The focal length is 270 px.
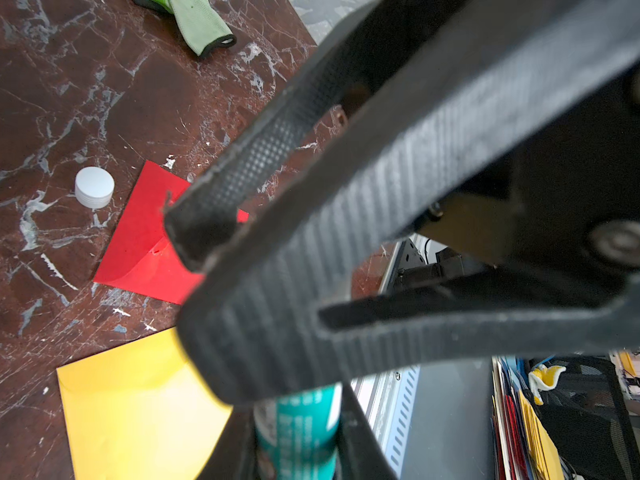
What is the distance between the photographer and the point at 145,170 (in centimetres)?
23.3

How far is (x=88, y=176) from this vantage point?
185 mm

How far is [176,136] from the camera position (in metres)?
0.266

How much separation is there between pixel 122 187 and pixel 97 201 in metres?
0.031

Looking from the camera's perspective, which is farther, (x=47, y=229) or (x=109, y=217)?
(x=109, y=217)

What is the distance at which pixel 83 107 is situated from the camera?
0.699 feet

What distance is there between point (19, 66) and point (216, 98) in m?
0.169

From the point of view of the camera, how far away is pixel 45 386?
6.22 inches

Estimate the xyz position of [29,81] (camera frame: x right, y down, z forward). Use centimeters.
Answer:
(-22.7, -11.6, 19.1)

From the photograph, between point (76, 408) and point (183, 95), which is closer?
point (76, 408)

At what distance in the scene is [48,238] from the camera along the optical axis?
17.6 centimetres

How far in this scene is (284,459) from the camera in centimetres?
5.9

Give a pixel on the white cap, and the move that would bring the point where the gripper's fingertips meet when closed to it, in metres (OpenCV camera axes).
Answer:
(94, 187), offset (-0.160, -0.087, 0.092)

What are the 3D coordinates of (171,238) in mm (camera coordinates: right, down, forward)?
(-33, 0, 56)

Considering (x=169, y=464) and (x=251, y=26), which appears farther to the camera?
(x=251, y=26)

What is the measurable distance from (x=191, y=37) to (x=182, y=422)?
14.42 inches

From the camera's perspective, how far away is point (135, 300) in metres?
0.205

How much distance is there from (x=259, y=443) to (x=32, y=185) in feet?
0.790
